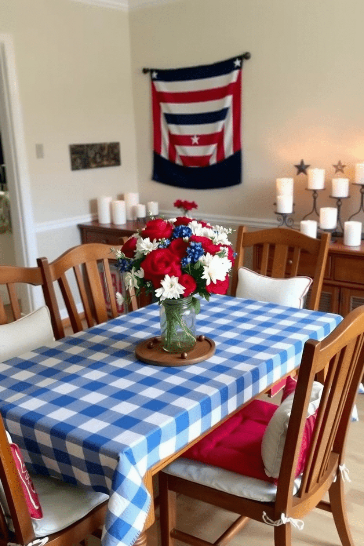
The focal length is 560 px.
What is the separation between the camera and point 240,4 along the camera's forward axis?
12.6 feet

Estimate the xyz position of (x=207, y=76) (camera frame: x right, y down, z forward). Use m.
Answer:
(0.19, -1.45, 4.12)

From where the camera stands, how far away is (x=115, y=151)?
4598 mm

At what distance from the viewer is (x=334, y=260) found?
324cm

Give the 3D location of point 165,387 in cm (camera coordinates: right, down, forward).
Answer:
(-5, 34, 165)

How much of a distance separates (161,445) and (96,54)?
3652mm

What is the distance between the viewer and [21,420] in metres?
1.53

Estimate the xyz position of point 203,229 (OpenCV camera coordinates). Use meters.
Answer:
(0.07, -0.14, 1.82)

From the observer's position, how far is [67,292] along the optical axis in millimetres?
2428

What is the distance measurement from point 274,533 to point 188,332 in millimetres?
653

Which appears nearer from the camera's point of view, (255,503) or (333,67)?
(255,503)

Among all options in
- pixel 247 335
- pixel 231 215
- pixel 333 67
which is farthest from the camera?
pixel 231 215

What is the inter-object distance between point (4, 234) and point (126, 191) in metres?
1.14

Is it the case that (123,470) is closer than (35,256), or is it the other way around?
(123,470)

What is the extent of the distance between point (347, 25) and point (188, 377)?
2681 millimetres

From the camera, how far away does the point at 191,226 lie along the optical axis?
1802 mm

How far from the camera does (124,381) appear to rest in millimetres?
1706

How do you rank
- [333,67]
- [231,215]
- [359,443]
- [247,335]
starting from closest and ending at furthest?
1. [247,335]
2. [359,443]
3. [333,67]
4. [231,215]

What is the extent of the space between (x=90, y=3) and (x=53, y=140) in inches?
42.5

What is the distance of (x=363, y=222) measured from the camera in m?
3.61

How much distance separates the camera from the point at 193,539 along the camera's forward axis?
70.6 inches

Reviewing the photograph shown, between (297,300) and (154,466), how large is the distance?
128 centimetres
